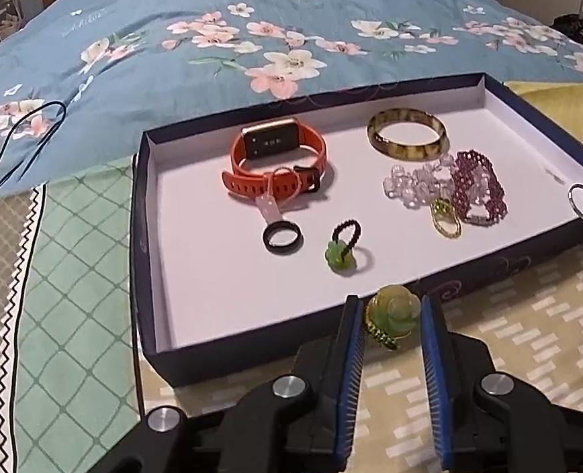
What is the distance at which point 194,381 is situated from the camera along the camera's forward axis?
0.600 ft

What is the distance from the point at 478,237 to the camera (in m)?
0.230

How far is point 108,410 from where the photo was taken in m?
0.176

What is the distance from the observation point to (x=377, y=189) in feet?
0.876

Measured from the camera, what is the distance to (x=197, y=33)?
64.9 cm

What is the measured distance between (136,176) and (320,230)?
0.122m

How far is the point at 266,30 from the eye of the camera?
0.744 m

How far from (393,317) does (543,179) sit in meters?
0.220

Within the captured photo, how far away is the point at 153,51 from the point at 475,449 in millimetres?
674

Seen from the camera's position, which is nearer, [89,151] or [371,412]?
[371,412]

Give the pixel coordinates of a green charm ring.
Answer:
(344,247)

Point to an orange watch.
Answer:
(275, 159)

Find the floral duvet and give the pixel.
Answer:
(252, 25)

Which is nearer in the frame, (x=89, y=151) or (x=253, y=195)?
(x=253, y=195)

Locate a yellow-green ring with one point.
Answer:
(444, 219)

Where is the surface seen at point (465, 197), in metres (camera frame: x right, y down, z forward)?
(0.111, -0.024, 0.248)

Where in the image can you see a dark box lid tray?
(154, 280)

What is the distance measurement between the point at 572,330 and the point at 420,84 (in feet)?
0.774

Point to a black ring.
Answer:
(282, 236)

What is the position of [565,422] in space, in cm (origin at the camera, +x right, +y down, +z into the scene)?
(5.3, 4.0, 6.5)

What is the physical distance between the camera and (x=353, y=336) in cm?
10.4

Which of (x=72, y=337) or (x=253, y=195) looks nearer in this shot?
(x=72, y=337)

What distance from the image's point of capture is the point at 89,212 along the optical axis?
0.914 feet
